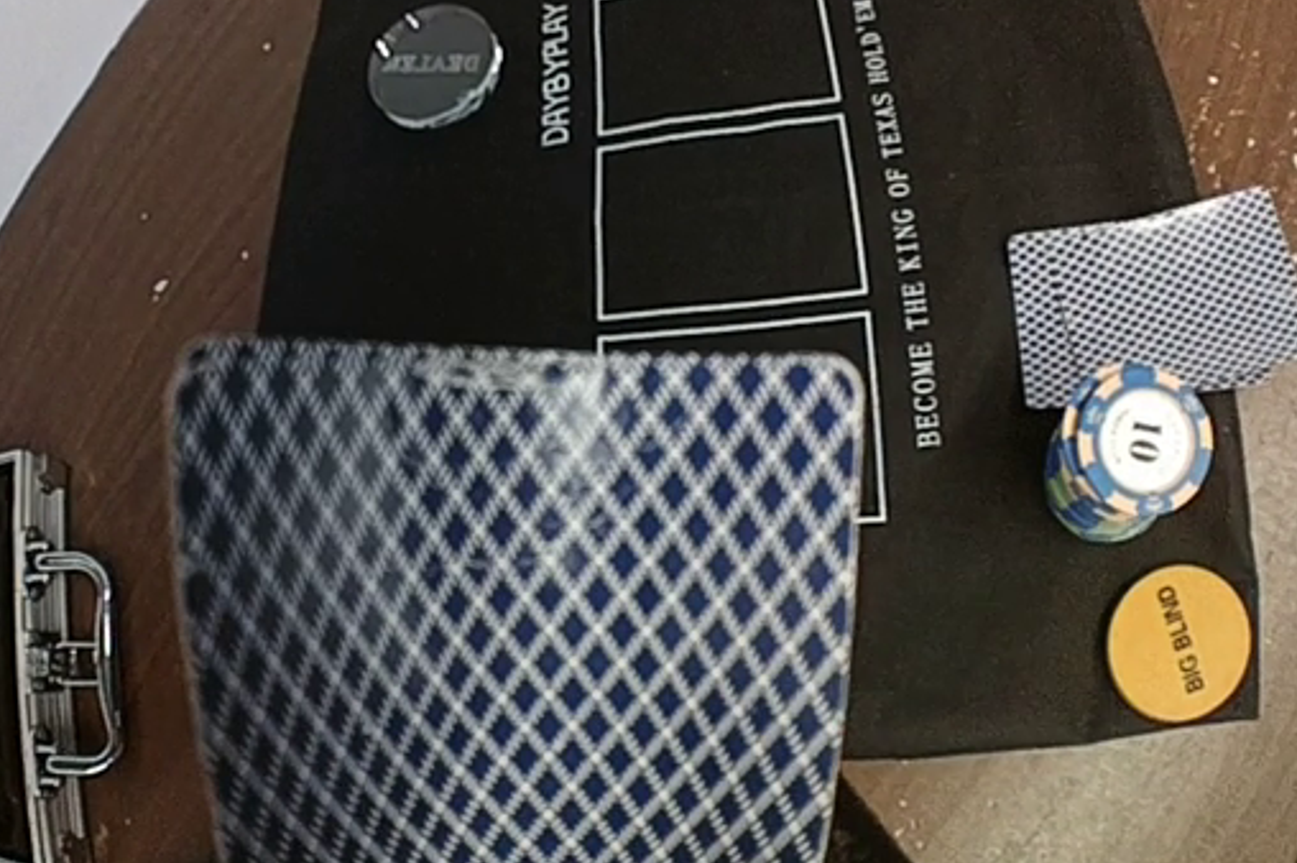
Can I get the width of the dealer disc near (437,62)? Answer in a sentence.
The breadth of the dealer disc near (437,62) is about 5.8 cm.

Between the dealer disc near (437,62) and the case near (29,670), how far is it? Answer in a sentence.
The real-world distance between the case near (29,670) and the dealer disc near (437,62) is approximately 33.2 cm.

